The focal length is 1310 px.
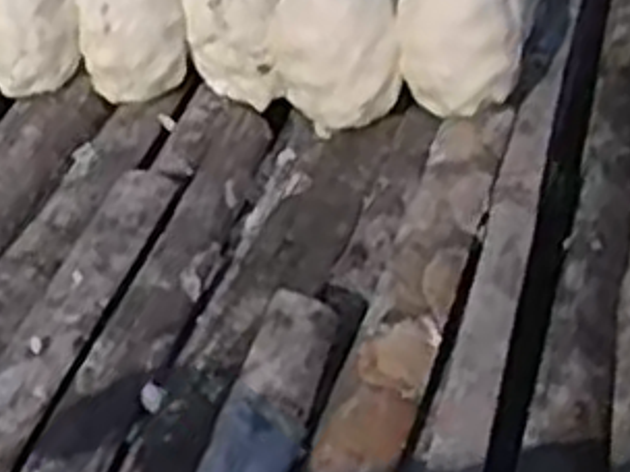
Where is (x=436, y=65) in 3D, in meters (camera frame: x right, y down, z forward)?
(0.075, -0.106, 0.816)

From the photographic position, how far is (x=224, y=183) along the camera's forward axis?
2.604 ft

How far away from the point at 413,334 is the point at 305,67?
0.221 m

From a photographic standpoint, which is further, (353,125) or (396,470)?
(353,125)

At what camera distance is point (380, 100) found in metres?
0.837

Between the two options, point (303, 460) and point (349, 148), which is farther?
point (349, 148)

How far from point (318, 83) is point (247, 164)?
0.072 m

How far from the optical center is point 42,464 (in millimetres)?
643

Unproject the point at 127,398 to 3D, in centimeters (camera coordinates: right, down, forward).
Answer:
(-9.8, 8.5, 68.7)

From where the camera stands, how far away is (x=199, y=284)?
2.466ft

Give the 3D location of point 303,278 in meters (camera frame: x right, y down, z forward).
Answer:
(-0.007, 0.024, 0.757)

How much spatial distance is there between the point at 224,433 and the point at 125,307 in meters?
0.116

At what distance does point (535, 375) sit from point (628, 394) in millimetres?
55

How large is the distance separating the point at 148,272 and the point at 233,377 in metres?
0.091

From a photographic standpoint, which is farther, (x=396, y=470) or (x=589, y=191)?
(x=589, y=191)

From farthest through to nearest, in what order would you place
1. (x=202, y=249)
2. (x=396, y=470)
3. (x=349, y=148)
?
(x=349, y=148) → (x=202, y=249) → (x=396, y=470)

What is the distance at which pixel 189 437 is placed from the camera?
654 mm

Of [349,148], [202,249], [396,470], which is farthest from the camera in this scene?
[349,148]

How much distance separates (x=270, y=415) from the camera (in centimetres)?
64.6

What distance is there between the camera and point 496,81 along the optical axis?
2.683 ft

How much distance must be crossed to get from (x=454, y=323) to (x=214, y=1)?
277mm

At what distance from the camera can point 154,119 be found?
879 millimetres

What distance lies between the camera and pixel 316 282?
2.493ft
